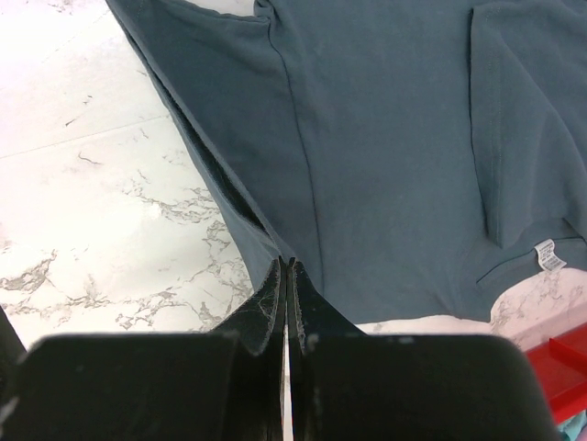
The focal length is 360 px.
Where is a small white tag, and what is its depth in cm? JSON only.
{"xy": [548, 262], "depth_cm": 34.2}
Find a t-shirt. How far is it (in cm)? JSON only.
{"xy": [394, 144], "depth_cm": 26.9}
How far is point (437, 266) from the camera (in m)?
0.306
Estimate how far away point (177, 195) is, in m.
0.234
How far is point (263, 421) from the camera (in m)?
0.060
